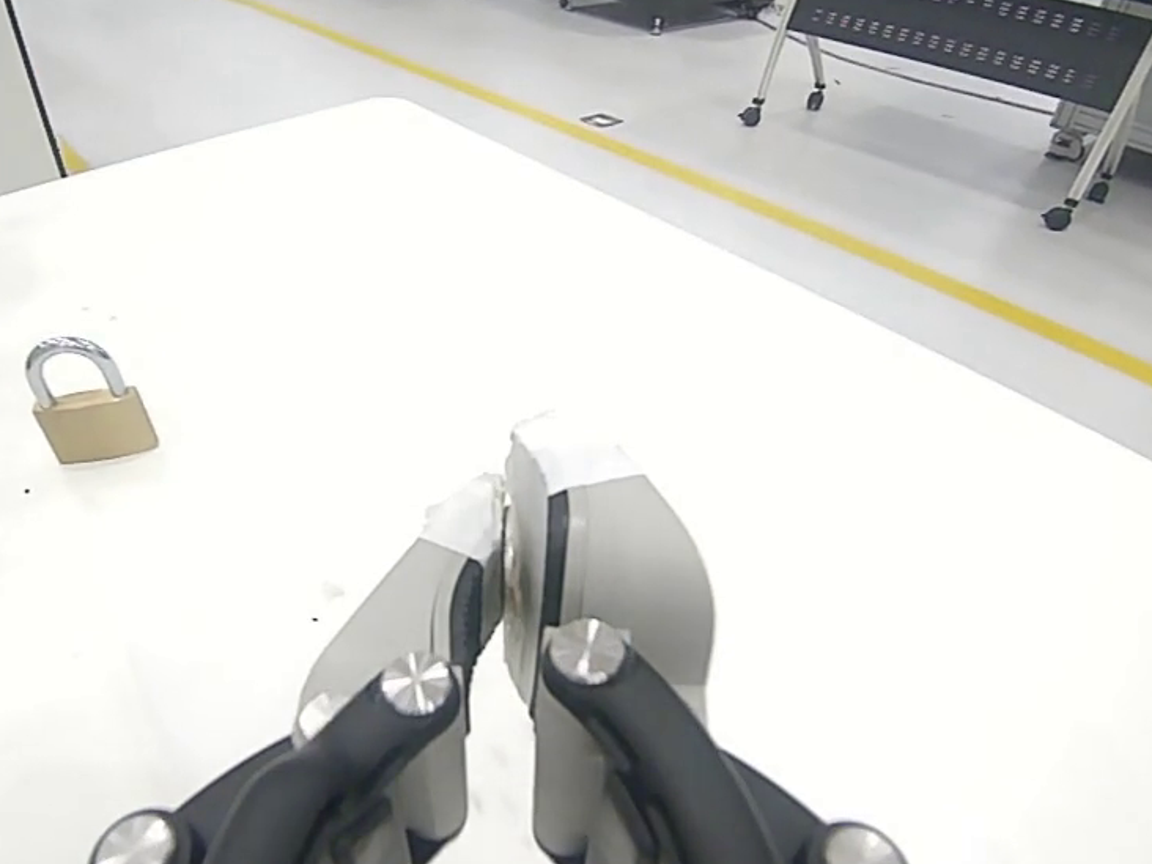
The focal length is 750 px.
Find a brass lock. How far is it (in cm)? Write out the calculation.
Position in the image: (104, 424)
Edges: (38, 424), (124, 381)
Span in the image = √((124 − 38)² + (424 − 381)²) = 96 px
Physical span ≈ 4.4 cm
Distance = focal length × physical span / span in the image = 750 × 4.4 / 96 = 34.4 cm
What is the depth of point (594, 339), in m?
0.412
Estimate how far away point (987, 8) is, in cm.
215.8
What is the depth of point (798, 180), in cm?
239.4
